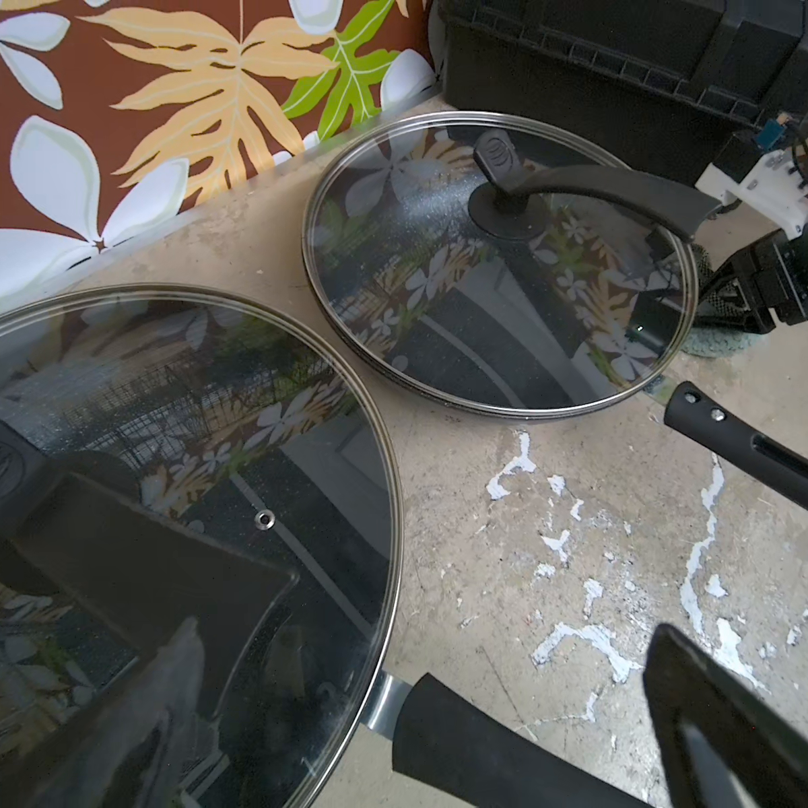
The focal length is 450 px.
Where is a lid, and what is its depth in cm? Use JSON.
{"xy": [538, 326], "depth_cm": 30.6}
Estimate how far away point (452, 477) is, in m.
0.350
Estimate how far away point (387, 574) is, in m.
0.228
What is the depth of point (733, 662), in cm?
30.4
